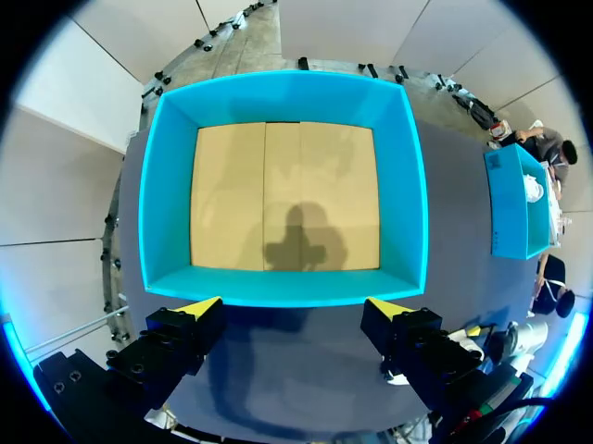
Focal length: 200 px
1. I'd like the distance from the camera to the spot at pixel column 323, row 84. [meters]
0.227 meters.
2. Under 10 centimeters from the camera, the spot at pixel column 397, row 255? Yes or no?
No.
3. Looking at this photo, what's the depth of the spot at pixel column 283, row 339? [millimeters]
342 millimeters.
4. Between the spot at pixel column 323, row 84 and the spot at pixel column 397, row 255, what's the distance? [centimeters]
28.1 centimeters.
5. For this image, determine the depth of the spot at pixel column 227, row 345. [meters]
0.341 meters.
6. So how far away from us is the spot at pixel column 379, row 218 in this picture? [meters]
0.343 meters.
